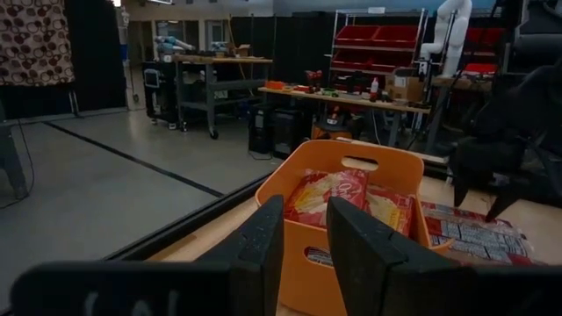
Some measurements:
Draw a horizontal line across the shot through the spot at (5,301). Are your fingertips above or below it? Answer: Above
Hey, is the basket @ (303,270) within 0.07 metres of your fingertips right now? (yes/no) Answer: No
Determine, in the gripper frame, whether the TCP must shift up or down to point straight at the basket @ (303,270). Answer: Down
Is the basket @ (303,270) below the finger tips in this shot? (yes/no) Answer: Yes
